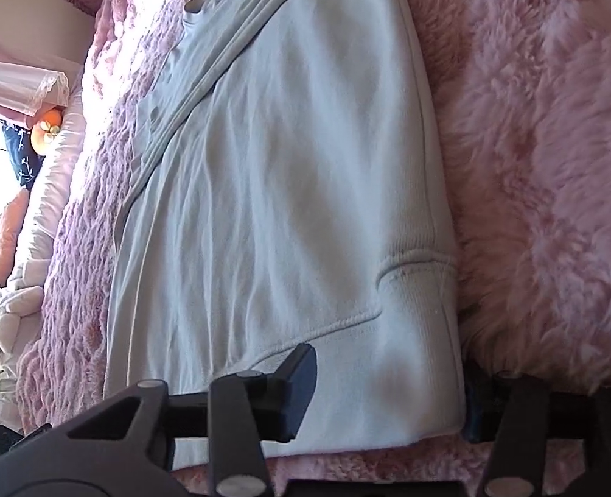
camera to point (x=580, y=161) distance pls Looks like 10.1 centimetres.
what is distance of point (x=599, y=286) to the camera I'd say 9.1 centimetres.
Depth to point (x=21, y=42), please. That's 163.9 centimetres.
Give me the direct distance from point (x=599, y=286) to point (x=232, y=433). Roughly 8.8 centimetres.
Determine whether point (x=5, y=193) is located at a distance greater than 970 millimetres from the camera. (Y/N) Y
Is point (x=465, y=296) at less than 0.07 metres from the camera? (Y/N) N
